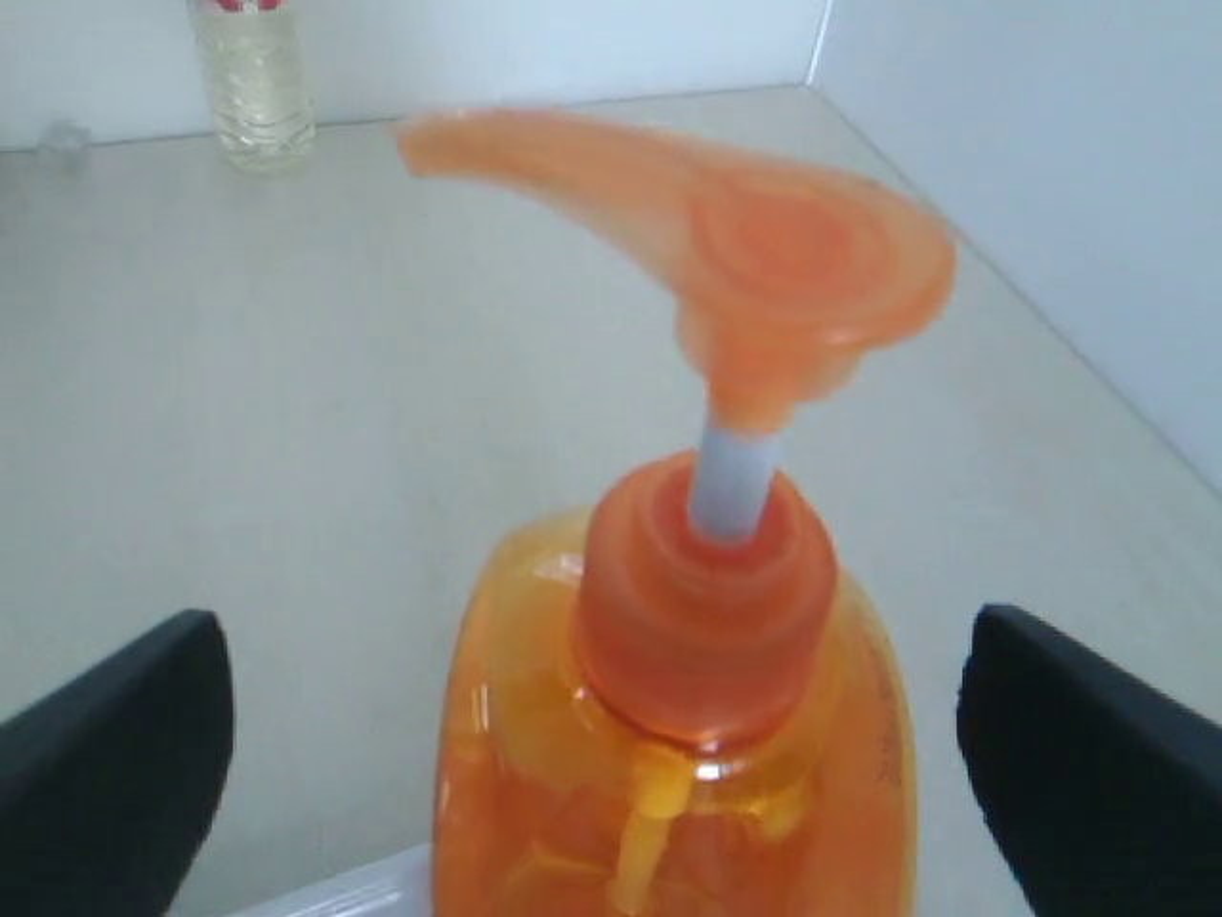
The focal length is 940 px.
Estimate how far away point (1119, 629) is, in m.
0.426
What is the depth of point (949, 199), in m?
0.650
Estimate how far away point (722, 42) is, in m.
0.736
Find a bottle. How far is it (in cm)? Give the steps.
Location: (249, 39)
Edges: (208, 91), (302, 72)
Size in pixels = sqrt((302 - 208)**2 + (91 - 72)**2) = 96 px
Real size ~ 5.7 cm
Depth = focal length * real size / size in pixels = 940 * 5.7 / 96 = 55.8 cm
